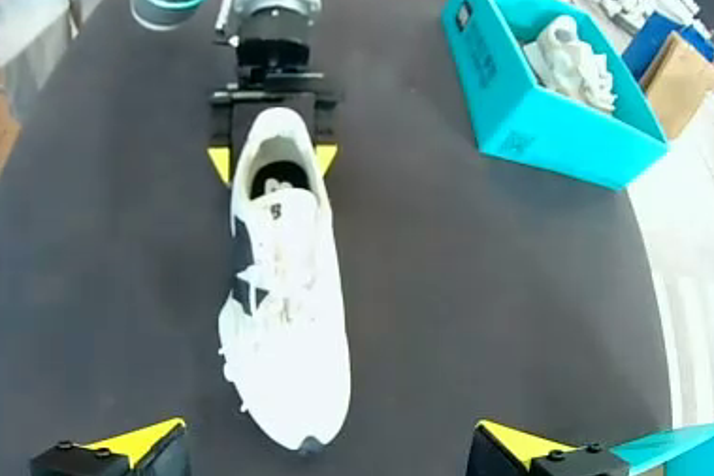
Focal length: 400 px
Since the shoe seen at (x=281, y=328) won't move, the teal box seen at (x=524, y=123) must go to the left in the image to meet it.
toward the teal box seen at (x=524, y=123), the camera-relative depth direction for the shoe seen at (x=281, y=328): farther
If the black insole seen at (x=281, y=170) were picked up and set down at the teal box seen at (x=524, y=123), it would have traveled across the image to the right.
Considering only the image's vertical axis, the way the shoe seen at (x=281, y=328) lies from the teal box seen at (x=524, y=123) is down.
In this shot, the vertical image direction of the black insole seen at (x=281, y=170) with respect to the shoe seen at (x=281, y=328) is up.
